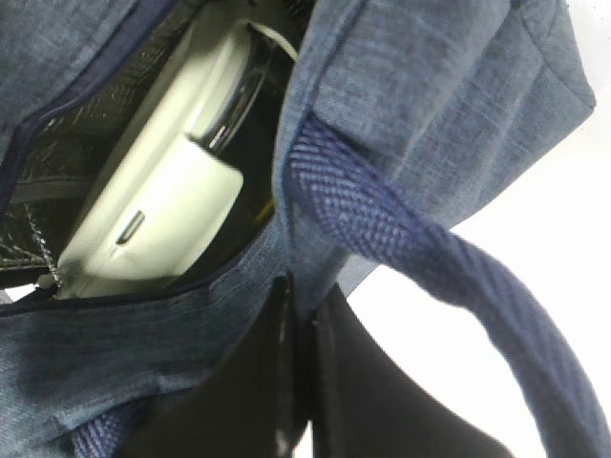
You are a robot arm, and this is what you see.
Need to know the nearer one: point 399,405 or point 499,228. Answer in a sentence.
Point 399,405 is closer.
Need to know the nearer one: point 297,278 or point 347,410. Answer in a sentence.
Point 347,410 is closer.
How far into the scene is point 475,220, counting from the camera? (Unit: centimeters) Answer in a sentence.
I'd say 26.5cm.
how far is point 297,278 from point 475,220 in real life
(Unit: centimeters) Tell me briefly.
Around 18.6cm, point to point.
